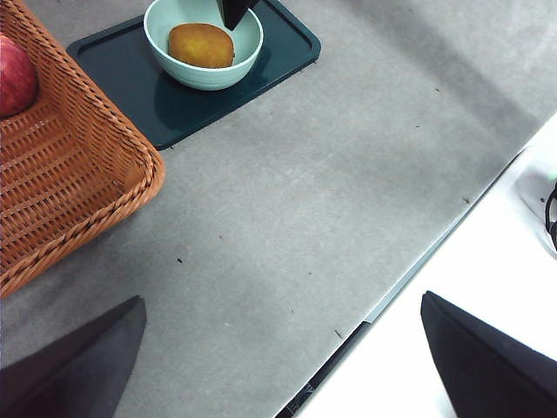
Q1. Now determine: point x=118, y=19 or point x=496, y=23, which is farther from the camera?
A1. point x=496, y=23

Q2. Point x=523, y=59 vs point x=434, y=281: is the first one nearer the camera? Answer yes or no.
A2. no

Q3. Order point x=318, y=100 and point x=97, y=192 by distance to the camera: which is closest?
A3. point x=97, y=192

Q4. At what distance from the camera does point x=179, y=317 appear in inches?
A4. 13.3 inches

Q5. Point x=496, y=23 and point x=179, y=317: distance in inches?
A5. 24.3 inches

